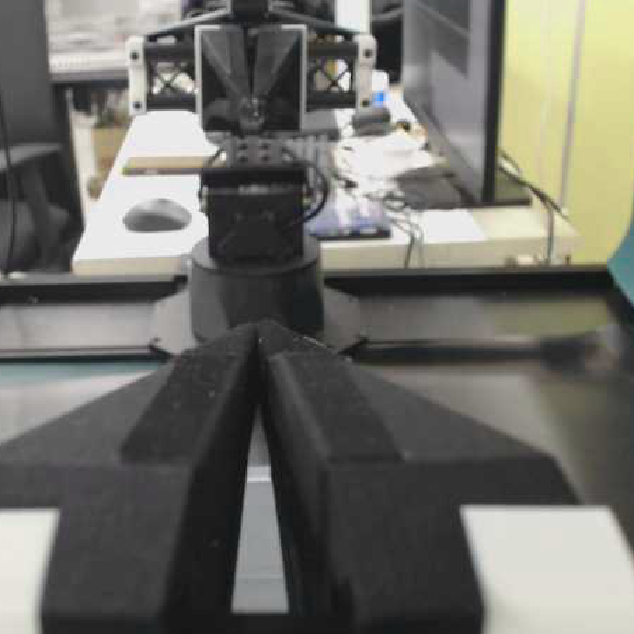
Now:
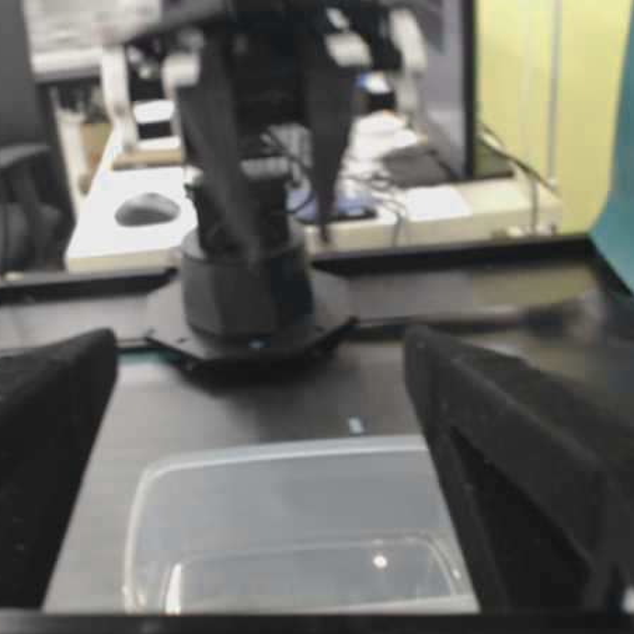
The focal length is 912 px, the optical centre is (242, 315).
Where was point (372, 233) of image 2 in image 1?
[384, 253]
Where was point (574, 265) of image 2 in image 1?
[593, 298]
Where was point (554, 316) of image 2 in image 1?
[571, 349]
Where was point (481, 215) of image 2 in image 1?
[496, 241]
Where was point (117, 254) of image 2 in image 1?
[124, 259]
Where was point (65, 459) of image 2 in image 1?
on the gripper
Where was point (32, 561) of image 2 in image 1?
on the gripper
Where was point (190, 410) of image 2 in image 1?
hidden
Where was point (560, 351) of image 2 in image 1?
[575, 385]
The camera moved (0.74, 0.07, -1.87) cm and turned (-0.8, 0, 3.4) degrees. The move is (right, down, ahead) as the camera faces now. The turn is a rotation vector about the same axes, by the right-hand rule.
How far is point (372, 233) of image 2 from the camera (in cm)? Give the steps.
In image 1: (384, 253)
Lens distortion: small
Without the rotation = (384, 253) rotated by (0.8, 0, -3.4) degrees = (380, 232)
Shift in x = 380 - 372 = 8 px, too small to triangulate
Depth by eye ≈ 109.2 cm
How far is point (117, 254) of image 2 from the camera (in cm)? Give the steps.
In image 1: (124, 259)
Lens distortion: small
Without the rotation = (124, 259) rotated by (0.8, 0, -3.4) degrees = (120, 253)
Shift in x = 120 - 117 = 3 px, too small to triangulate
Depth by eye ≈ 110.6 cm
